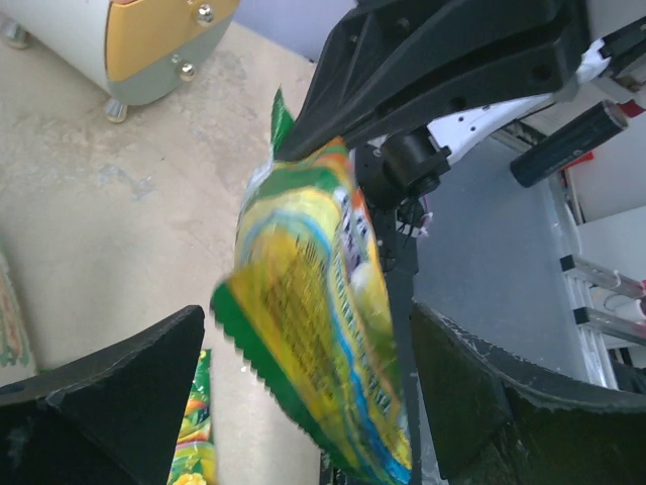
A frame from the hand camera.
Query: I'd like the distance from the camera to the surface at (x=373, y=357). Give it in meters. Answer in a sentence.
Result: The depth of the surface at (x=373, y=357) is 0.125 m.
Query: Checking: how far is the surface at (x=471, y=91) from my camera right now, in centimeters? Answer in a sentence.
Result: From the lens, the surface at (x=471, y=91) is about 16.0 cm away.
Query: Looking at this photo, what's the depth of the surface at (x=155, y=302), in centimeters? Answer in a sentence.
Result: The distance between the lens and the surface at (x=155, y=302) is 39.6 cm.
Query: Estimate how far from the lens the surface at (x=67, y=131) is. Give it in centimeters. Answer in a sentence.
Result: The z-distance from the camera to the surface at (x=67, y=131) is 42.2 cm.
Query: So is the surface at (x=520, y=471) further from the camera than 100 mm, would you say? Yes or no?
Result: No.
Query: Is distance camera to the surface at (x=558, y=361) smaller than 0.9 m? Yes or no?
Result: Yes.
